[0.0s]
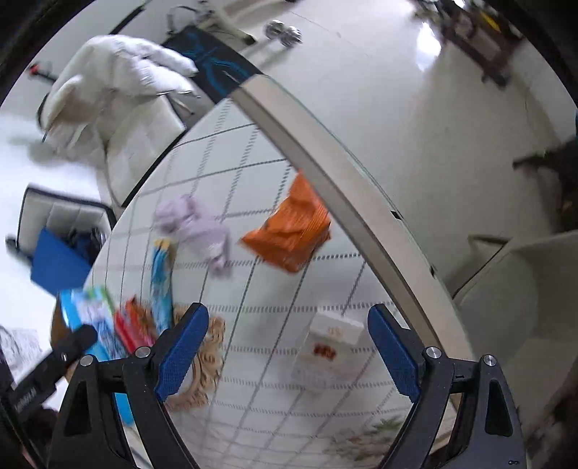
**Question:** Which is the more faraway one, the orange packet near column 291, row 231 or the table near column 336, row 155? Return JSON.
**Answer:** {"answer": "table"}

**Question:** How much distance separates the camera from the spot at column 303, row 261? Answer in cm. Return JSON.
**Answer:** {"answer_cm": 24}

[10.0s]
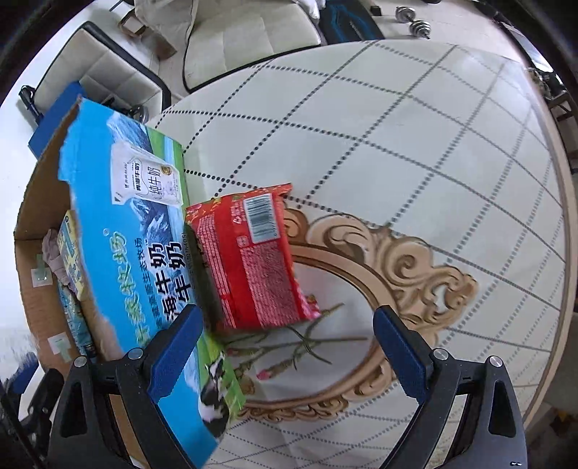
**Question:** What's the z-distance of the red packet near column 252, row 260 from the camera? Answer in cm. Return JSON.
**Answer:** {"answer_cm": 14}

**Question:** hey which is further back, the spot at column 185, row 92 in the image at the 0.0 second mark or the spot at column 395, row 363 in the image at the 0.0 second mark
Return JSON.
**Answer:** {"answer": "spot at column 185, row 92 in the image at the 0.0 second mark"}

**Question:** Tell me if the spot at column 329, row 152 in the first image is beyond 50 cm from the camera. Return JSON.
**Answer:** {"answer": false}

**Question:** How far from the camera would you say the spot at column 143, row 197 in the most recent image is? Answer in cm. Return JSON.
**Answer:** {"answer_cm": 11}

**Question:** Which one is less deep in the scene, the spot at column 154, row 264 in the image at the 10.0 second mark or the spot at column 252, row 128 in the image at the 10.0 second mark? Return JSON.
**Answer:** {"answer": "spot at column 154, row 264 in the image at the 10.0 second mark"}

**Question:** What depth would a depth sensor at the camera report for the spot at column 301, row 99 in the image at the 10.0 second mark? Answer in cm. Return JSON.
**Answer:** {"answer_cm": 15}

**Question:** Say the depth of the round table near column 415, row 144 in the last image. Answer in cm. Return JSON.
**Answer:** {"answer_cm": 14}

